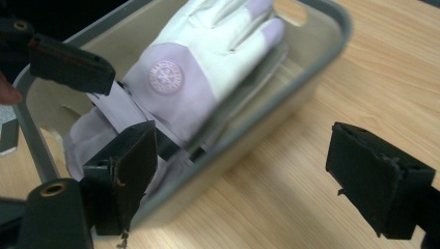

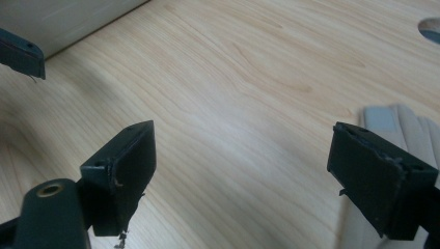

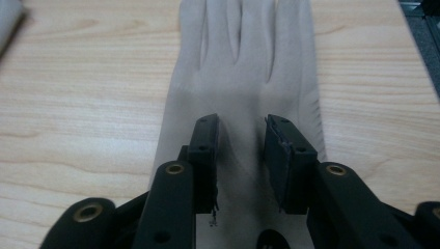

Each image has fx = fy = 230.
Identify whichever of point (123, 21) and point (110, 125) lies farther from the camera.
Point (123, 21)
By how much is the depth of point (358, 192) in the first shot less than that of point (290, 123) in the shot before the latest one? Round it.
5 in
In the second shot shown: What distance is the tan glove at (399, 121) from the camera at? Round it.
8 in
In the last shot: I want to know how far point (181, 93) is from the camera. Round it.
5 in
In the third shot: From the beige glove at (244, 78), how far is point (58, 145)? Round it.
4 in
